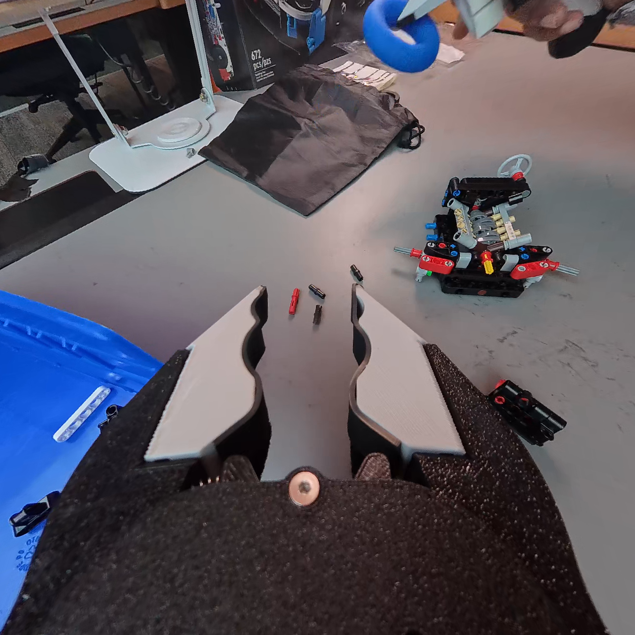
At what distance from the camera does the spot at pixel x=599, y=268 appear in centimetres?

~21.3 cm

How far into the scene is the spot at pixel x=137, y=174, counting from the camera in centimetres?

~33.6 cm

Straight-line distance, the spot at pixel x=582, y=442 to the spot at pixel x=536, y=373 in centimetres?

~4.2 cm

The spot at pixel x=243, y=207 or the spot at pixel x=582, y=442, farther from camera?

the spot at pixel x=243, y=207

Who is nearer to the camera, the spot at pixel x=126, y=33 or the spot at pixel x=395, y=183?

the spot at pixel x=395, y=183

